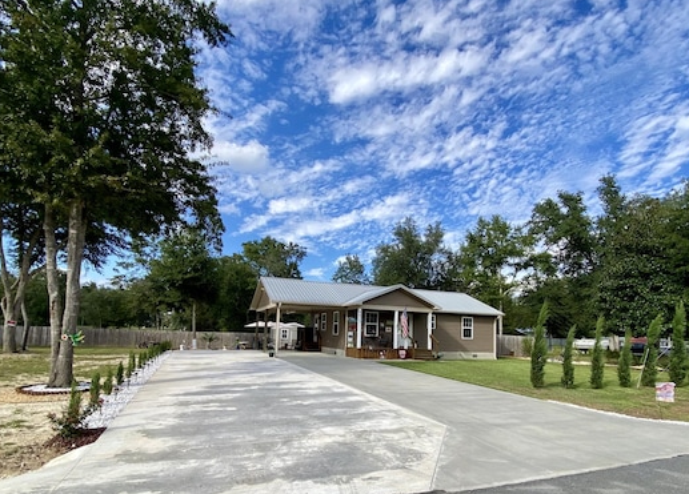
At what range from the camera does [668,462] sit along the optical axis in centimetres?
567

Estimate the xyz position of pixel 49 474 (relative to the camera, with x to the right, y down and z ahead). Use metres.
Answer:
(-2.98, 2.30, 4.26)

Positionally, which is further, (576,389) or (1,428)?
(576,389)

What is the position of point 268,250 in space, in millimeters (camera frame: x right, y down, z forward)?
(-8424, 496, 48594)

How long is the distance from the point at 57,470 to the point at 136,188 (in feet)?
24.6

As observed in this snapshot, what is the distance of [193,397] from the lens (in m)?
8.87

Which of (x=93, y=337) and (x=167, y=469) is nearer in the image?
(x=167, y=469)

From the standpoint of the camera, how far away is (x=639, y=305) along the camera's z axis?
19.8 meters

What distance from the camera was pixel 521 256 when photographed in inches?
1672

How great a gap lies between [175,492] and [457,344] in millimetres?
23162

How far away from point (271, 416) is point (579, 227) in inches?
1665

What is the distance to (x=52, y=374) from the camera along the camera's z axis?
980 centimetres

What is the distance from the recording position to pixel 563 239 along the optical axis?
43.2m

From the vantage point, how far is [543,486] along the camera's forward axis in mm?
4567

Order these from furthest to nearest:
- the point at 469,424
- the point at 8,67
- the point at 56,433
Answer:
the point at 8,67
the point at 469,424
the point at 56,433

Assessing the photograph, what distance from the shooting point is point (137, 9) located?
33.0 feet

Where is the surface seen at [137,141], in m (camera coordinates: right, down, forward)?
(-5.04, -2.55, 10.65)

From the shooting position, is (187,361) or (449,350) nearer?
(187,361)

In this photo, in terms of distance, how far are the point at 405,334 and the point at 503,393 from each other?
10.7m

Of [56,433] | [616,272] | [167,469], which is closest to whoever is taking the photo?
[167,469]

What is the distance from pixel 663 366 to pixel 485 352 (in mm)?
8218

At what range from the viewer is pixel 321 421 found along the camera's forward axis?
23.2 feet

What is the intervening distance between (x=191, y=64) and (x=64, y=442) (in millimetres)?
8838
